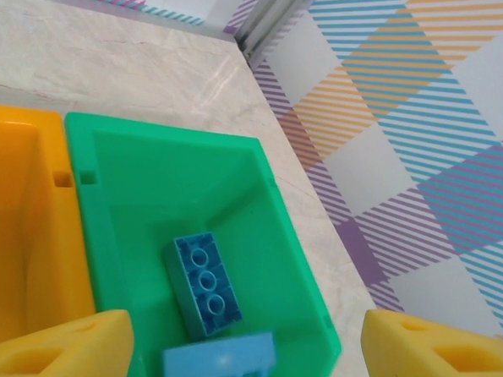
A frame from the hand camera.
Q1. To point the jaws dead-on at the small blue brick at pixel (x=203, y=365), how much should they move horizontally and vertically in the gripper frame?
(A) left 2 centimeters, up 8 centimeters (B) right 2 centimeters, up 8 centimeters (C) left 2 centimeters, down 8 centimeters (D) right 2 centimeters, down 8 centimeters
A1. (C)

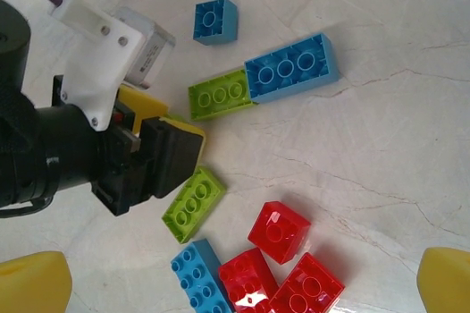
Q2. To point the jaws dead-on at the small blue square brick at pixel (x=216, y=17), how much should they move horizontally and vertically in the gripper frame?
(A) left 2 centimeters, up 3 centimeters (B) left 2 centimeters, down 3 centimeters
A2. (A)

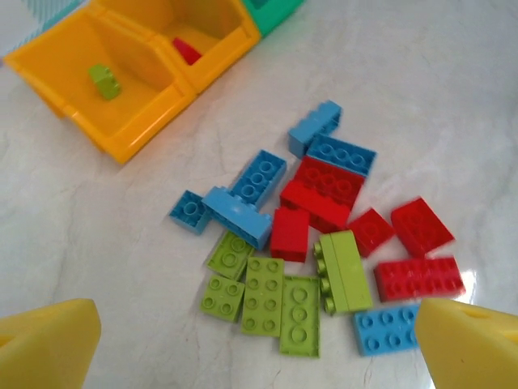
Q3. To point the jaws dead-on at the small blue brick at pixel (x=384, y=331), how much should they move horizontally and vertically in the gripper frame?
(A) left 10 centimeters, up 13 centimeters (B) right 10 centimeters, up 13 centimeters (C) left 10 centimeters, down 13 centimeters (D) right 10 centimeters, down 13 centimeters
A3. (D)

